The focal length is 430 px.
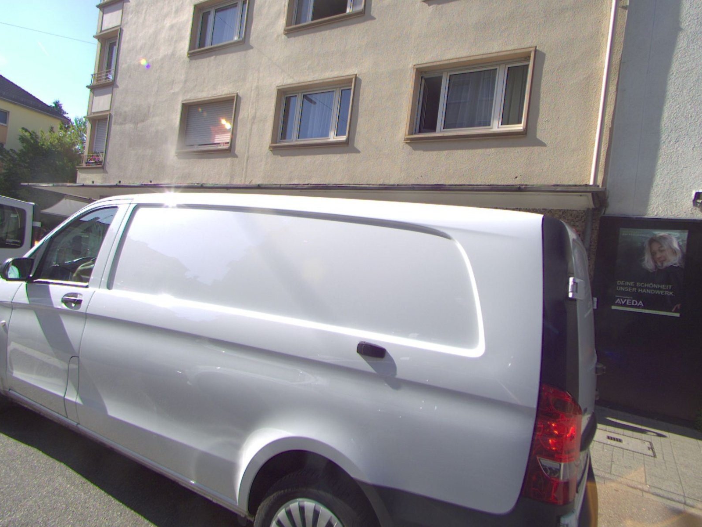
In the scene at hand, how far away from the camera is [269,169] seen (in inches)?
419

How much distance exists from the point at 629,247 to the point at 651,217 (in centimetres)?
52

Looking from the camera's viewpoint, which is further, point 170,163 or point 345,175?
point 170,163

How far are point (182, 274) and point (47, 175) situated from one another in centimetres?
4958

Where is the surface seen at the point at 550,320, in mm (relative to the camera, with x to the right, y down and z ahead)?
(684, 190, 1456)

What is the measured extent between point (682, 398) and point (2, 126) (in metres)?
50.6

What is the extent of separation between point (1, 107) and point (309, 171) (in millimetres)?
43228

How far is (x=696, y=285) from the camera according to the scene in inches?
232

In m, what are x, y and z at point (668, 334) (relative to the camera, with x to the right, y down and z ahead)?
(4.54, 0.98, 6.02)

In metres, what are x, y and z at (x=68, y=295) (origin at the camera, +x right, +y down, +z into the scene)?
(-1.90, 0.21, 2.96)

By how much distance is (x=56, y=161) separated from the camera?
120ft

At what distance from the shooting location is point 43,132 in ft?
138

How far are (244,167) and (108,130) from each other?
679 cm

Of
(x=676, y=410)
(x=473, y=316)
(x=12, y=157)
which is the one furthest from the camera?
(x=12, y=157)

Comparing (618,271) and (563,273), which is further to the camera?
(618,271)

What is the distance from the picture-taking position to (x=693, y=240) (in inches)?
235

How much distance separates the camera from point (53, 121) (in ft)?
140

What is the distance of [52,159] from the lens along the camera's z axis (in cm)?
3648

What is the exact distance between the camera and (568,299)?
1440mm

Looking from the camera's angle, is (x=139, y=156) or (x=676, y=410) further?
(x=139, y=156)

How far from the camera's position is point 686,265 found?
596 centimetres

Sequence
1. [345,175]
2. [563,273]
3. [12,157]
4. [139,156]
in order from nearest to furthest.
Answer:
[563,273] → [345,175] → [139,156] → [12,157]

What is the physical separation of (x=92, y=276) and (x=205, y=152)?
9832 millimetres
